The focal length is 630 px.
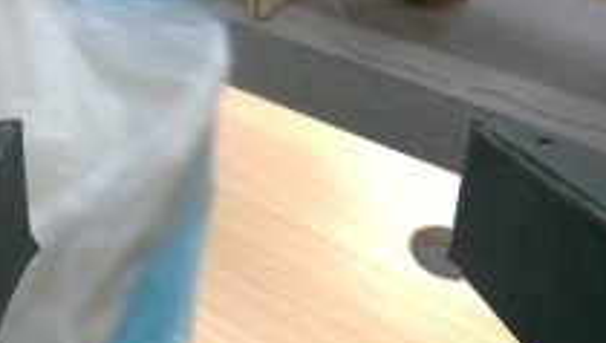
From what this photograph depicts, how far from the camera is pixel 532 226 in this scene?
0.088 meters

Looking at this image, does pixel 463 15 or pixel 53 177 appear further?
pixel 463 15

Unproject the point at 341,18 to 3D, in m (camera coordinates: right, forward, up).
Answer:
(0.110, 1.854, 0.449)

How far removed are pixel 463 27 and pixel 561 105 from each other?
1.237 ft

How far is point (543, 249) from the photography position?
8.6 centimetres

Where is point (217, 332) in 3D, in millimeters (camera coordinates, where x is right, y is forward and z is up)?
(-54, 397, -100)

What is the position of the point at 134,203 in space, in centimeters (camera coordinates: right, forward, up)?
(-4.3, 15.5, -0.8)

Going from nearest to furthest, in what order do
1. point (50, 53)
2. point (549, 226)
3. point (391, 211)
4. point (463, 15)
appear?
point (549, 226)
point (50, 53)
point (391, 211)
point (463, 15)

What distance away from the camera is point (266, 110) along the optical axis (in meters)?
0.563

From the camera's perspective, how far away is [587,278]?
0.261 feet

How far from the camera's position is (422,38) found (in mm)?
1821

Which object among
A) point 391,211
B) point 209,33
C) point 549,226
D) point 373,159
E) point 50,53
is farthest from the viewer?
point 373,159

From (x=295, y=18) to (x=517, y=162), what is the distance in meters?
1.795

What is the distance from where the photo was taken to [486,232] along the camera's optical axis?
98 millimetres

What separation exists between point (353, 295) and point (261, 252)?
0.221 feet

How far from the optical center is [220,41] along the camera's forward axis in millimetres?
198

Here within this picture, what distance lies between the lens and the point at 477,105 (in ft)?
5.314

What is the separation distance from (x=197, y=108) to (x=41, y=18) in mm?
144

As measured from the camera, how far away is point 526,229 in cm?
8.9

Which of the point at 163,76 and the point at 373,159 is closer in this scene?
the point at 163,76

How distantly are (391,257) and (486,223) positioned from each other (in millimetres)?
368

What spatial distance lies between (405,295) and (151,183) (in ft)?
1.011

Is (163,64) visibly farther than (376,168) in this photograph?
No
